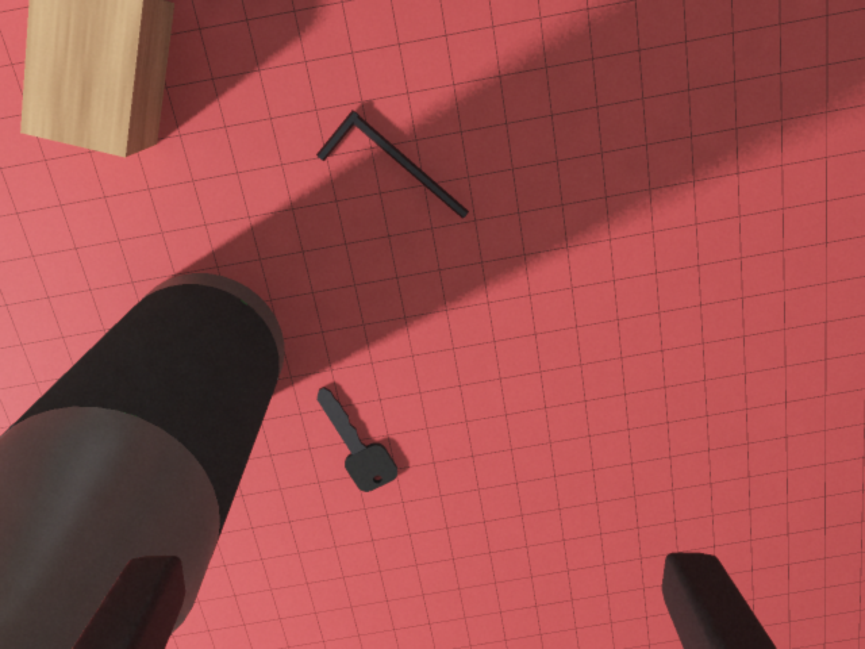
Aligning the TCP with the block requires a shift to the left.
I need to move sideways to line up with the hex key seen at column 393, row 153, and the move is 1.1 cm left.
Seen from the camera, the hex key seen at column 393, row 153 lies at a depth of 28.8 cm.
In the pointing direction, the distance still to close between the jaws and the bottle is 7.2 cm.
